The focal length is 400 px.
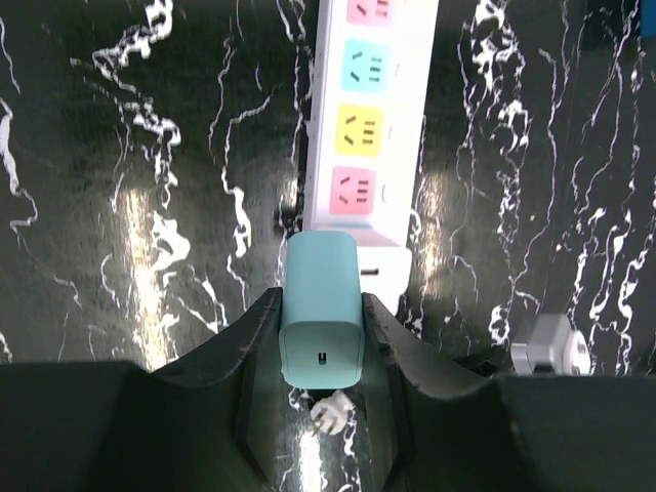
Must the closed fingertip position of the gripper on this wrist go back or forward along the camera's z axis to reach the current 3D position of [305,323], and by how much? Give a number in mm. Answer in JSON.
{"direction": "back", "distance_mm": 27}

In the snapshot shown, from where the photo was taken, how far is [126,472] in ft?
0.13

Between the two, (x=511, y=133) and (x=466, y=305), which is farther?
(x=466, y=305)

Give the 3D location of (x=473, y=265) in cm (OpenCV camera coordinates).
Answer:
(13.4, 1.5, 37.3)

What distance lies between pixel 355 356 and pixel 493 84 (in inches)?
11.65

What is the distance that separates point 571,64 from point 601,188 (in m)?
0.13

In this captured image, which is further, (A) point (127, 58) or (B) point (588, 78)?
(B) point (588, 78)

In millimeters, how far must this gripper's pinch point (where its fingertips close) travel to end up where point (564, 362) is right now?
153

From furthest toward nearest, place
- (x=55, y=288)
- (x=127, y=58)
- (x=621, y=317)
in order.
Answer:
1. (x=621, y=317)
2. (x=55, y=288)
3. (x=127, y=58)

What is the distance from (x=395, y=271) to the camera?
251 millimetres

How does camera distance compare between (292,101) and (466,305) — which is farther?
(466,305)

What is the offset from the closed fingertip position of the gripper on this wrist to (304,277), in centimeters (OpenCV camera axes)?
(-0.6, -1.0, -1.6)

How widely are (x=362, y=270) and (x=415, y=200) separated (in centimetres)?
12.3

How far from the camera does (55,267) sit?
27.4cm

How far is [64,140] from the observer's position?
0.843ft

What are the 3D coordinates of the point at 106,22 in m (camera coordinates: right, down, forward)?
(-0.140, -0.143, 0.248)

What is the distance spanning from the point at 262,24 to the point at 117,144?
12.8 cm

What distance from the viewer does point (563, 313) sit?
422 mm

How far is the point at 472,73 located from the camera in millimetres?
325

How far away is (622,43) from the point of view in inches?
14.16

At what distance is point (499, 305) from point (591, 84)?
0.22m

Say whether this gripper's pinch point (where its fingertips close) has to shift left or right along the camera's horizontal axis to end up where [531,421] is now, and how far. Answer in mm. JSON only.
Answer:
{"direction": "right", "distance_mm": 21}

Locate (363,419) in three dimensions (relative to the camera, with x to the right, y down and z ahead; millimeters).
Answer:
(32, 163, 381)

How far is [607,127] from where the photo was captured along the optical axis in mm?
379

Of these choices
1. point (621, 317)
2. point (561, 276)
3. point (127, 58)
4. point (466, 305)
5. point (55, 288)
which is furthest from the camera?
point (621, 317)

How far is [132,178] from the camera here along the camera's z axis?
0.27 m

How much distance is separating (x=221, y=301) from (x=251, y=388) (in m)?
0.24
